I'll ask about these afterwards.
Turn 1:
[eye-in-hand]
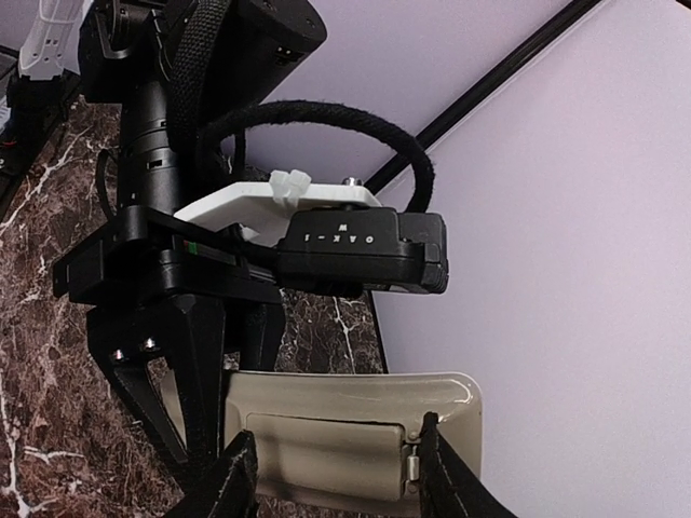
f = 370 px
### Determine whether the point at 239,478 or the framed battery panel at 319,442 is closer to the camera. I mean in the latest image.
the point at 239,478

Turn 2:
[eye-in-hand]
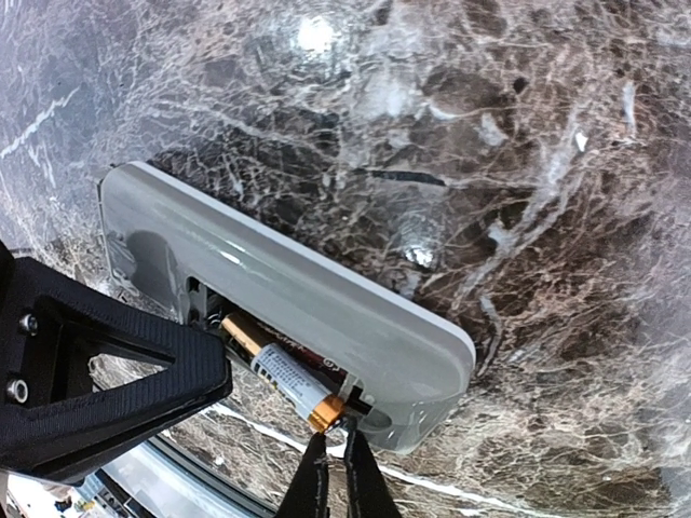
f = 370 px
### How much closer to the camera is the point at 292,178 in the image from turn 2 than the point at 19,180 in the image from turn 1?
305 millimeters

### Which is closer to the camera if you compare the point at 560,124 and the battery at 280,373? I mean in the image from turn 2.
the point at 560,124

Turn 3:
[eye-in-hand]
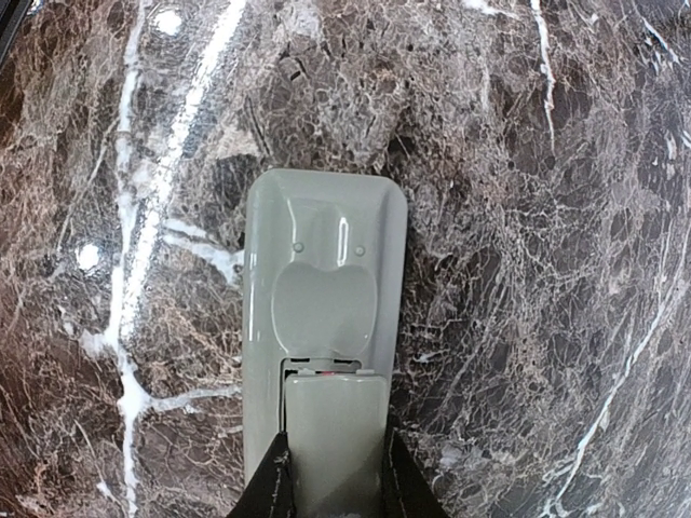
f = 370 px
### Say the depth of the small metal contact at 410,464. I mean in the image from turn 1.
93 millimeters

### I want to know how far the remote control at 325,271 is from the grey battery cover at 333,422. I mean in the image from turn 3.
42 millimeters

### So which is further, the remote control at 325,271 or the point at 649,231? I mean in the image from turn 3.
the point at 649,231

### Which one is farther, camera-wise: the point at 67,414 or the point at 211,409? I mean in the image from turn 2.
the point at 211,409

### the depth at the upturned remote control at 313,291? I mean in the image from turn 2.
84 millimeters

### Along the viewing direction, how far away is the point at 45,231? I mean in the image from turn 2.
198 millimeters

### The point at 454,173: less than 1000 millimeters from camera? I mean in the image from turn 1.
yes

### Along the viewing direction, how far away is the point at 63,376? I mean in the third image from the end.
337 millimeters

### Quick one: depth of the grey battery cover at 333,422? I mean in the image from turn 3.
79 millimeters

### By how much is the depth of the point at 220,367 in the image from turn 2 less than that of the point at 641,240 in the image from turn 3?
40 millimeters

